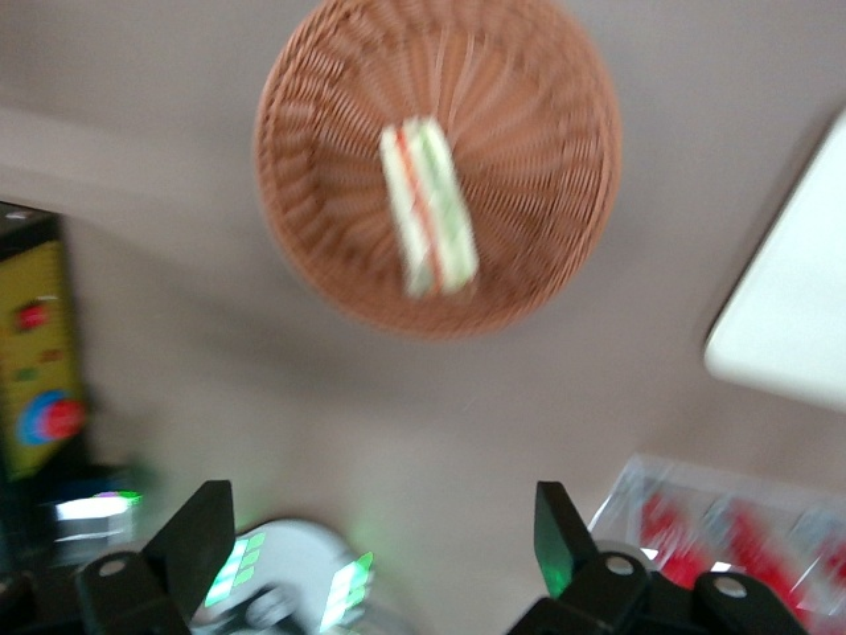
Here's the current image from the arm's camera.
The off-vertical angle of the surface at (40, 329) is 2°.
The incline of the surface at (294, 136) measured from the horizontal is 59°.
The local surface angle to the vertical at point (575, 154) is 34°.
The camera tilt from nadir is 27°.
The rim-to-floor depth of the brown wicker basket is 0.05 m.
